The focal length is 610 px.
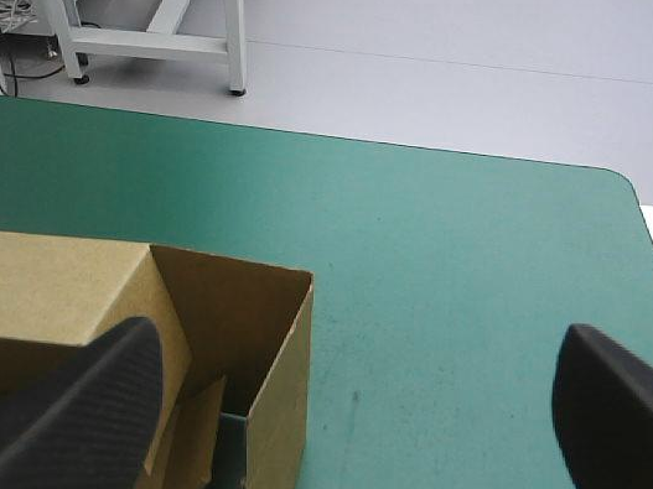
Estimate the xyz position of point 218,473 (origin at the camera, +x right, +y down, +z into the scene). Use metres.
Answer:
(-0.081, 0.172, 0.481)

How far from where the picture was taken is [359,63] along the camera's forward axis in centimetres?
227.8

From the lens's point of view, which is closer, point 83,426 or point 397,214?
point 83,426

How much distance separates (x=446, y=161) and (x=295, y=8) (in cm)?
204.2

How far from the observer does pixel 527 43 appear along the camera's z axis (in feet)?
8.05

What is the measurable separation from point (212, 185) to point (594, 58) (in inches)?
86.45

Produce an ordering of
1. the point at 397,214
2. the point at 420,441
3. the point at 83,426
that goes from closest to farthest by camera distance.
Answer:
the point at 83,426
the point at 420,441
the point at 397,214

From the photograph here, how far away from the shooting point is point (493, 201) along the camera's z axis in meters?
0.71

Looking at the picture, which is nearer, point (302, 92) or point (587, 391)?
point (587, 391)

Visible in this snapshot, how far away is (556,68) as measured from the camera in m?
2.33

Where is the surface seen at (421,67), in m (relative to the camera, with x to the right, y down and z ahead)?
(0.363, -0.675, 2.283)

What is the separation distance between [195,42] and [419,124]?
2.567 feet

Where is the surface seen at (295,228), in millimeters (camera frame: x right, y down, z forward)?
(-33, -17, 656)

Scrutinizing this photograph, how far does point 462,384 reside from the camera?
543 millimetres

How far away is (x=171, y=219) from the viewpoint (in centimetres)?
65.4

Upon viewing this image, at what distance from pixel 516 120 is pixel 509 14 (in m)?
0.83

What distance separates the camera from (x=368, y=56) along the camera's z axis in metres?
2.32

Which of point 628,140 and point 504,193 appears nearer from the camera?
point 504,193

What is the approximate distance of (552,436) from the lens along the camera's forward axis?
51.6 centimetres

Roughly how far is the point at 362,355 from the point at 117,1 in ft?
8.10

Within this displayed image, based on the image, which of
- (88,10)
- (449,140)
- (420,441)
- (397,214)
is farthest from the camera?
(88,10)

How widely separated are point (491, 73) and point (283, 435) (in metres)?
2.14

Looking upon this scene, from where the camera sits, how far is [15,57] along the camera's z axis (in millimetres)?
2174
